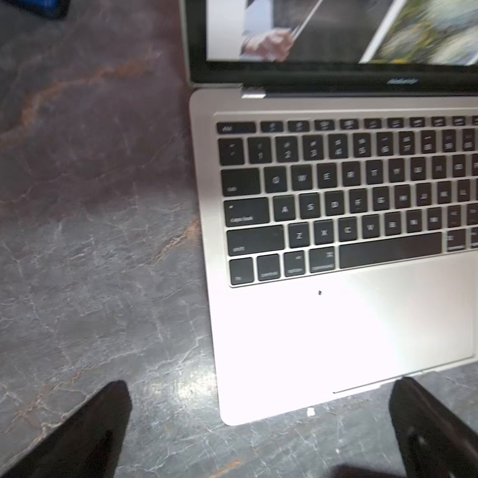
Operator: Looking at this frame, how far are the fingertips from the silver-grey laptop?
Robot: roughly 190 mm
